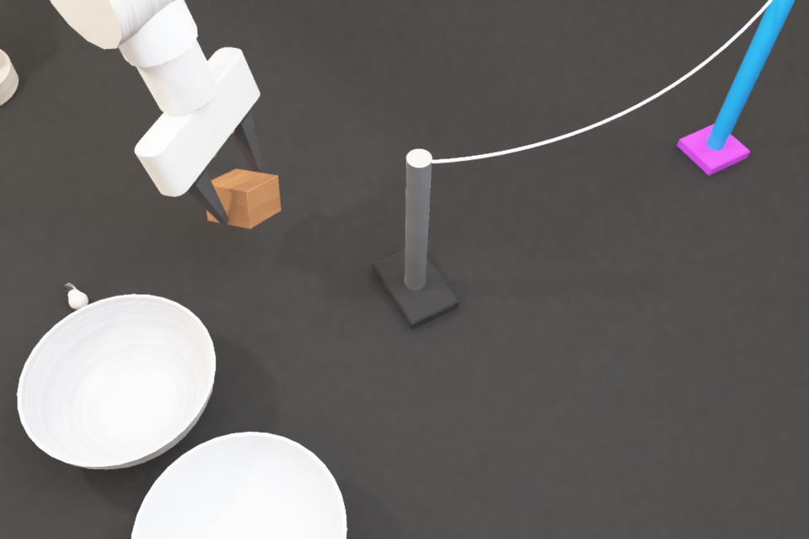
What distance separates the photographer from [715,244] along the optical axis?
912 mm

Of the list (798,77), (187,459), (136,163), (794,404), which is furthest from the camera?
(798,77)

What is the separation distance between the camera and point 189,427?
705mm

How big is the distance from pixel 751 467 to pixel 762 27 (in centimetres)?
46.7

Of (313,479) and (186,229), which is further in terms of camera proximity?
(186,229)

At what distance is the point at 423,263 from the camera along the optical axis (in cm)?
81.6

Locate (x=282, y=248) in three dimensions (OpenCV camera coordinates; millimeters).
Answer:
(-142, -24, 903)

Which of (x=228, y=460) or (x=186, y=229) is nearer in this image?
(x=228, y=460)

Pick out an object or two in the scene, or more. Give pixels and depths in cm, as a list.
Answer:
- bowl [117,381]: 79.5 cm
- bulb [76,296]: 83.8 cm

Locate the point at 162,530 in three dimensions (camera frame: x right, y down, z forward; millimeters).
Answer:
(-213, 230, 680)

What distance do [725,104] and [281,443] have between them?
65.5 cm

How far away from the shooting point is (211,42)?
44.17 inches

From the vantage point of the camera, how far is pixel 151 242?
0.91m

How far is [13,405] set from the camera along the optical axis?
783 mm

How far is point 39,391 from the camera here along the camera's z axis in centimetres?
74.2

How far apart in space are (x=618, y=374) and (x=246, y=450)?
0.39 metres

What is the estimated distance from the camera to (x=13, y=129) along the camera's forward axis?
3.329 feet

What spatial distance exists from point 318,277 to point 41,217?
1.142ft
